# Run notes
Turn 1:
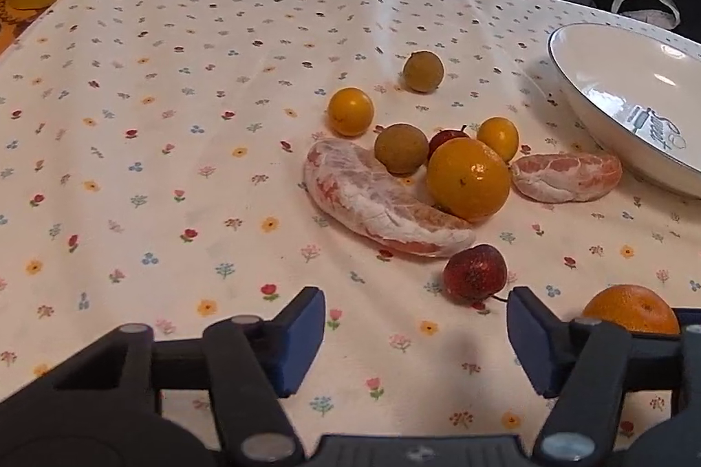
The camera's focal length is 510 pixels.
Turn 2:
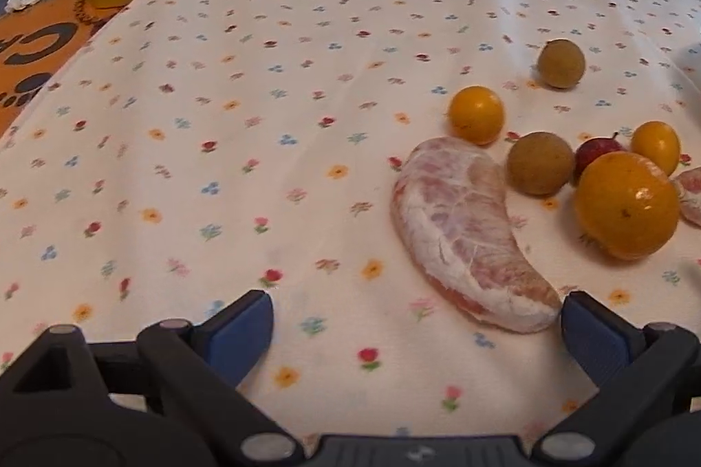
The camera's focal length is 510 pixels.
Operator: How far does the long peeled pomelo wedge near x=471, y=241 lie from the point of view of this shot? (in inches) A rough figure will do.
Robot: ~6 inches
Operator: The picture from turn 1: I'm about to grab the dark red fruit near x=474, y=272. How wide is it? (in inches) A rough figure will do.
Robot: ~1 inch
